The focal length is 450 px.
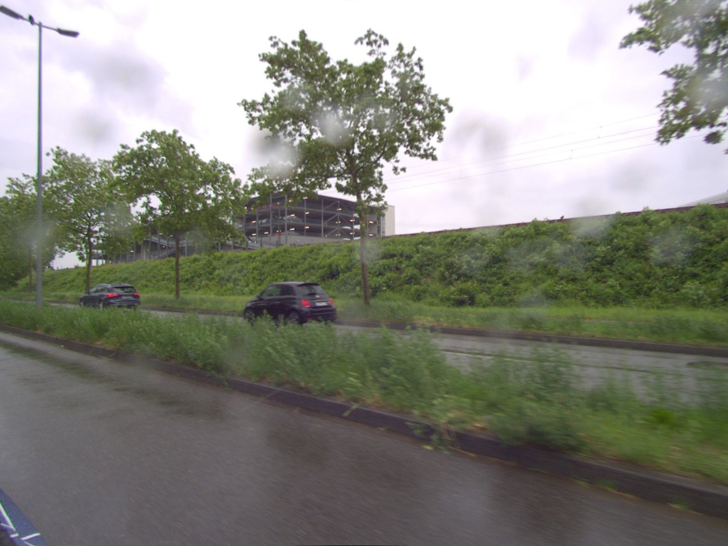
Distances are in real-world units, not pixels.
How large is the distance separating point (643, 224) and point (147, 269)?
67.1 metres

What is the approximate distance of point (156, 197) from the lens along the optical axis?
27.0 metres

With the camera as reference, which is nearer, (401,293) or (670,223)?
(670,223)

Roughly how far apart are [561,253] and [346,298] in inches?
713

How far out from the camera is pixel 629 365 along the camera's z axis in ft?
34.7

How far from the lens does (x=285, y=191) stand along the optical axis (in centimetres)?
1766

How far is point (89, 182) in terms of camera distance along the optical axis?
35.0 meters

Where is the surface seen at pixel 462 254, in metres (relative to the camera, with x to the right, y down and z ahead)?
(7.23, -1.35, 33.58)

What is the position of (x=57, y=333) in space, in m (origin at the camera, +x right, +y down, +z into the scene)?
(-7.80, 1.49, 11.39)

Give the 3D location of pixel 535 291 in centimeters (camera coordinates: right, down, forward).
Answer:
(908, 95, 2433)

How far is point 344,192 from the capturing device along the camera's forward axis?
17703 mm

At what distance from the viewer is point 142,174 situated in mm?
26006

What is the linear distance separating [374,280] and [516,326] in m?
20.1

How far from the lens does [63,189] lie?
3391 cm

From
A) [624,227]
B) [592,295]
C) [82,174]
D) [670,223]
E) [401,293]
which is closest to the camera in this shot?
[592,295]

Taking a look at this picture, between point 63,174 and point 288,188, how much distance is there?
1024 inches

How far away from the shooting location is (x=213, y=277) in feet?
172

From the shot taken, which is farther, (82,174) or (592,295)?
(82,174)

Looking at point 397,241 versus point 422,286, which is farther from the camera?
point 397,241

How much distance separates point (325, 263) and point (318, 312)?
25725 mm

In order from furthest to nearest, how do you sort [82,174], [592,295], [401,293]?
1. [82,174]
2. [401,293]
3. [592,295]

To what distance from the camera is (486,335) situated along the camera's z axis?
1226 cm

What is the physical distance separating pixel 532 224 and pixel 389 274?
10.7m
